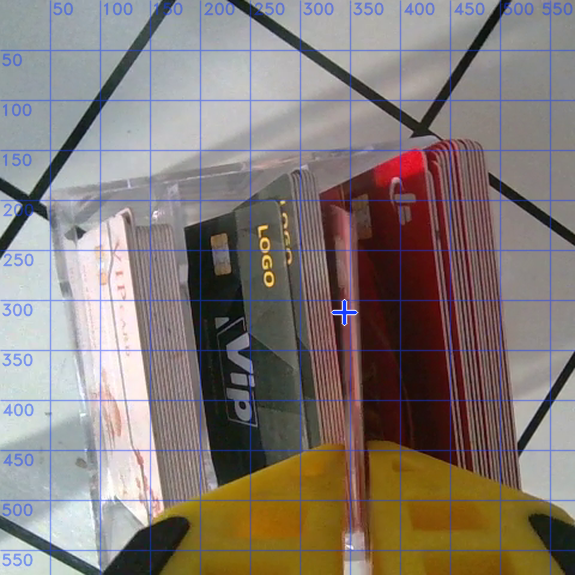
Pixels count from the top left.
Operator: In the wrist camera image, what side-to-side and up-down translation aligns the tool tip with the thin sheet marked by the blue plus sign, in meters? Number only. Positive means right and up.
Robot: -0.002, +0.021
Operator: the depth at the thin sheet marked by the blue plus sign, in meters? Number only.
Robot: 0.107
